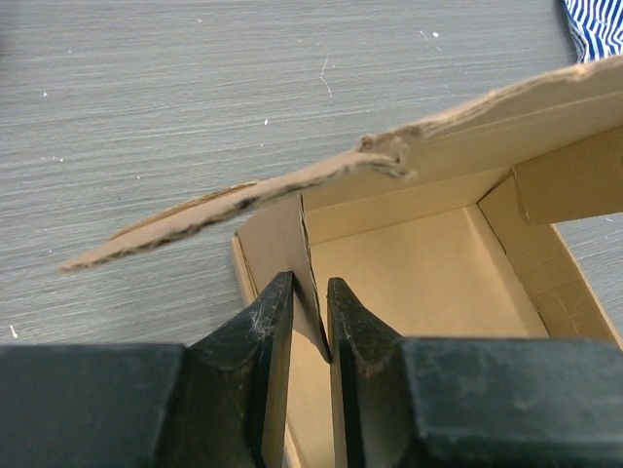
Could you check which is nearer to the camera, the spot at pixel (407, 294) or the spot at pixel (115, 333)? -> the spot at pixel (115, 333)
Let me know how far beyond the spot at pixel (388, 205) the spot at pixel (494, 81) sits along the viewing direction. -> about 15.6 cm
depth from camera for the spot at pixel (476, 259) -> about 36.7 cm
Please report the distance between the lens and the spot at pixel (81, 187). -> about 32.1 cm
Is the spot at pixel (144, 123) nearer than 70 cm to the camera or not? Write 1 for yes and 0 for no. -> 1
